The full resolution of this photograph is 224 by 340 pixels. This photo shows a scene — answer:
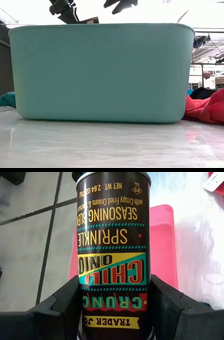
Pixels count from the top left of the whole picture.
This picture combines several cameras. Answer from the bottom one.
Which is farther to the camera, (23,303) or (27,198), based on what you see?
(27,198)

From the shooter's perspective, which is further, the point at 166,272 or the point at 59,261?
the point at 59,261

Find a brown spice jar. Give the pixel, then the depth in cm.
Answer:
[113, 260], 7.8 cm

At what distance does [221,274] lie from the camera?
1.000 feet

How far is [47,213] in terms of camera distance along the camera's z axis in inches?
82.24

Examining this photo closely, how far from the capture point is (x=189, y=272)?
330mm

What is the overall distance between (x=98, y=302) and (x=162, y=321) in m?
0.031

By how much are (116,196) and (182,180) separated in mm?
385

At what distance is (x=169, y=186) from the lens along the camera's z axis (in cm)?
40.0

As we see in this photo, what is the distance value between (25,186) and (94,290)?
3303 millimetres

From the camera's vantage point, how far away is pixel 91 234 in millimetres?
80

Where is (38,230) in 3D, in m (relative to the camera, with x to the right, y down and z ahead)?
(-1.050, -0.372, 2.086)

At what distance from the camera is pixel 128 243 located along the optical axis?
0.259 ft

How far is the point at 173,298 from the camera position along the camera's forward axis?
0.073m

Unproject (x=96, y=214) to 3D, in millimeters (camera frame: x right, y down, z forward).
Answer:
(-8, -22, 80)

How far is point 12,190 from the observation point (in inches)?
113.49

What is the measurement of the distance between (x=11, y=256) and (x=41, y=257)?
77.4 cm

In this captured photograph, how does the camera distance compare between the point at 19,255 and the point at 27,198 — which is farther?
the point at 27,198
